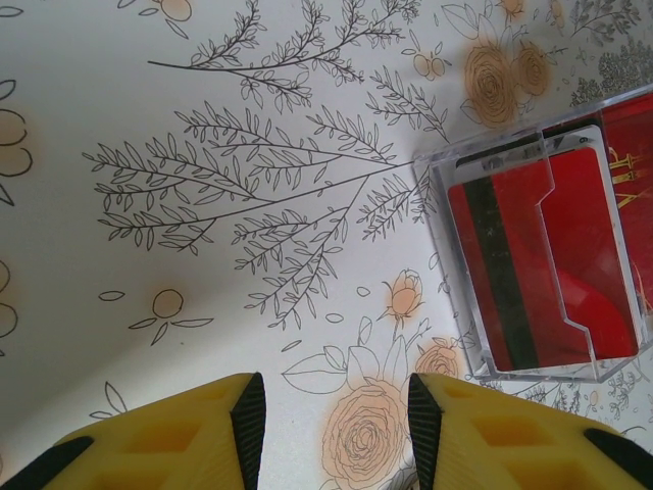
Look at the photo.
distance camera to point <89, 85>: 4 inches.
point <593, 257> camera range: 6 inches.
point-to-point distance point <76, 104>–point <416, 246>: 5 inches.
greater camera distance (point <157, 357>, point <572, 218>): Point <572, 218>.
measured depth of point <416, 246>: 7 inches.
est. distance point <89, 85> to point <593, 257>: 7 inches.
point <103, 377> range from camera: 4 inches.
